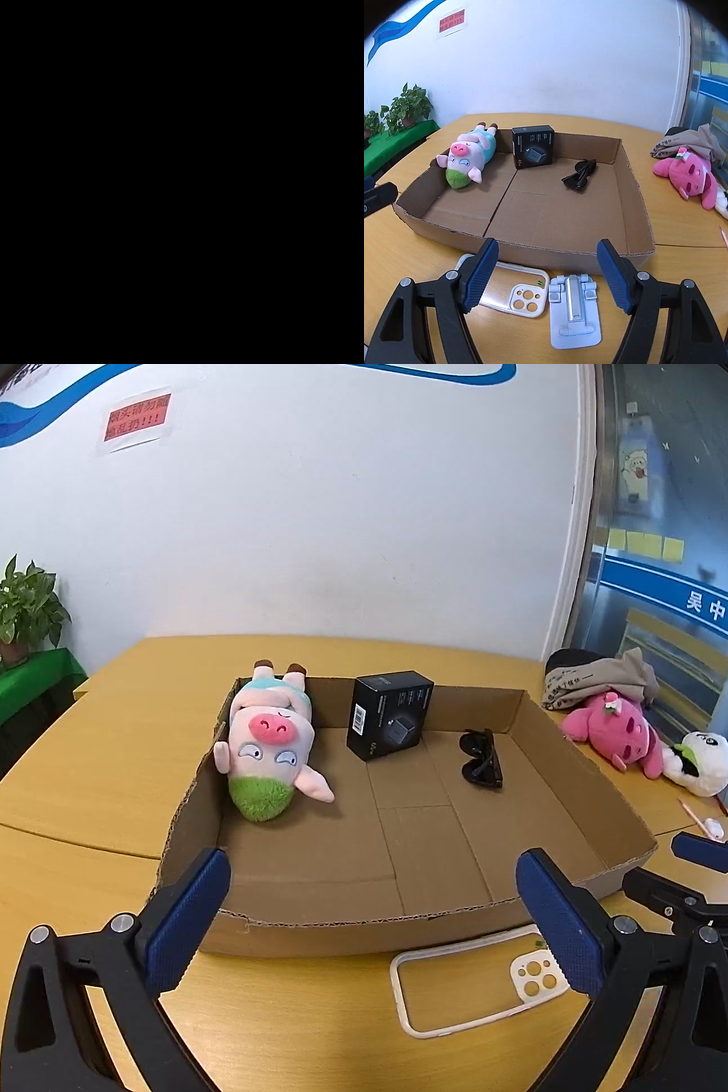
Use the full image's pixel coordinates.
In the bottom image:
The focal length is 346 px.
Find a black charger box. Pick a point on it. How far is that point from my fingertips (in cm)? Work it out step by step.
Where the fingertips would meet: at (373, 837), depth: about 13.1 cm
Black charger box: at (389, 715), depth: about 42.4 cm
Forward = object depth - fingertip depth = 42.4 - 13.1 = 29.3 cm
Right of the fingertips: about 2.0 cm
Down from the fingertips: about -7.5 cm
Distance = sqrt(forward^2 + right^2 + down^2) = sqrt(29.3^2 + 2.0^2 + (-7.5)^2) = 30.3 cm
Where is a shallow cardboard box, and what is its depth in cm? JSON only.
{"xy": [576, 765], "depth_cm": 40.2}
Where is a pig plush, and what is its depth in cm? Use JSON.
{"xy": [269, 743], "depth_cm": 31.0}
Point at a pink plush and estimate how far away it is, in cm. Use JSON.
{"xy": [615, 731], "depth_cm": 50.7}
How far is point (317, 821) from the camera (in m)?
0.347
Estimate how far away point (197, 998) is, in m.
0.180
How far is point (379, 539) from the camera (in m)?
0.811
